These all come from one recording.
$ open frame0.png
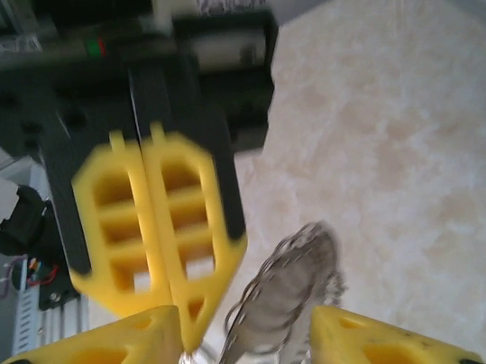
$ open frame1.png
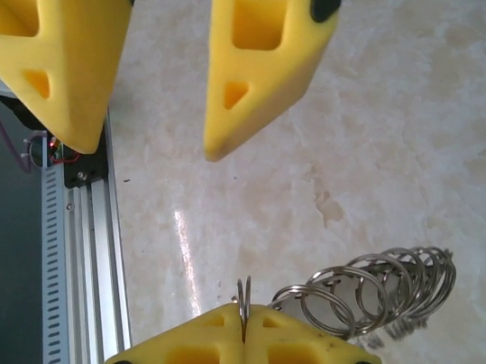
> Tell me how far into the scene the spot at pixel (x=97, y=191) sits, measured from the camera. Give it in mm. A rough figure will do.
approximately 524 millimeters
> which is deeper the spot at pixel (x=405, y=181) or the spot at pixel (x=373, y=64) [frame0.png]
the spot at pixel (x=373, y=64)
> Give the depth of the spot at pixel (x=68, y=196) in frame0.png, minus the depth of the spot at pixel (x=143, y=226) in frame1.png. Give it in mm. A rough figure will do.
-385 millimeters
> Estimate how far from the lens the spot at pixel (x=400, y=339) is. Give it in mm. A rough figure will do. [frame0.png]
approximately 70 millimeters
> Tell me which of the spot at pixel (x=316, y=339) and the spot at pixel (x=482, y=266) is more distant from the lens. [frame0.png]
the spot at pixel (x=482, y=266)
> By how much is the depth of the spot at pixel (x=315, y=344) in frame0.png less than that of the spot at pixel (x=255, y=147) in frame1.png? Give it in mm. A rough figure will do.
388 millimeters
